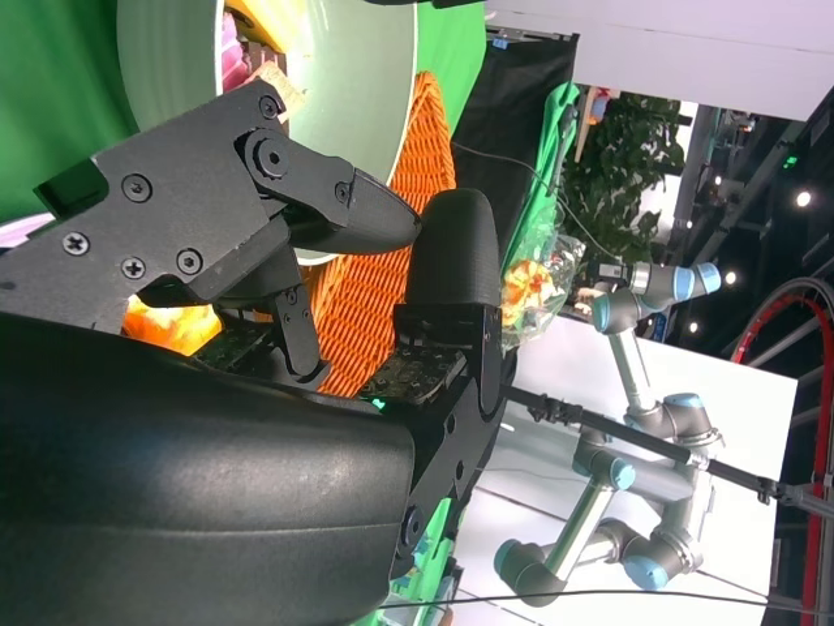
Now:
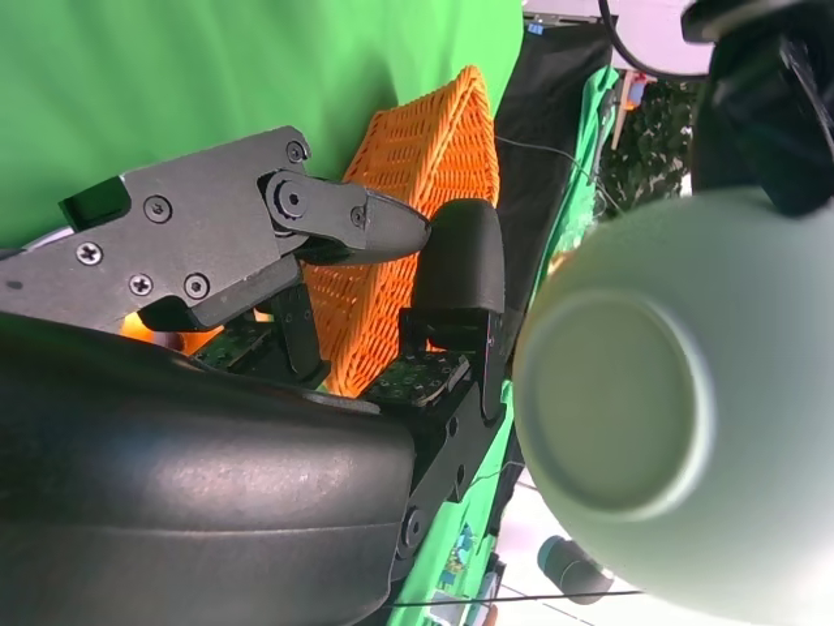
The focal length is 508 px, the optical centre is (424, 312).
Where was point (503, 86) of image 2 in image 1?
[465, 98]
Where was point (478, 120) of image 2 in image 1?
[434, 125]
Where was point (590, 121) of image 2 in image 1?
[551, 135]
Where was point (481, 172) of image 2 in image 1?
[437, 176]
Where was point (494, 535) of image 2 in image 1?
[451, 538]
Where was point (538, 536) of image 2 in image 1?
[496, 539]
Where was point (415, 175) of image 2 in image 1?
hidden
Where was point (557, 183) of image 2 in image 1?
[518, 193]
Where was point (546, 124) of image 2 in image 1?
[508, 135]
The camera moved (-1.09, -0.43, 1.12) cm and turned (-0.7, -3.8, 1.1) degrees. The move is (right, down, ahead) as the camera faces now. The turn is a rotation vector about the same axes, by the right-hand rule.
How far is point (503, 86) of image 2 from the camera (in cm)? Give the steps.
In image 1: (465, 98)
Lens distortion: small
Without the rotation = (465, 98) rotated by (0.7, 3.8, -1.1) degrees = (495, 88)
Shift in x = 495 - 503 = -8 px, too small to triangulate
Estimated depth: about 75.3 cm
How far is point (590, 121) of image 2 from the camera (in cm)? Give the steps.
In image 1: (551, 135)
Lens distortion: small
Without the rotation = (551, 135) rotated by (0.7, 3.8, -1.1) degrees = (585, 122)
Shift in x = 585 - 590 = -5 px, too small to triangulate
Estimated depth: about 108.8 cm
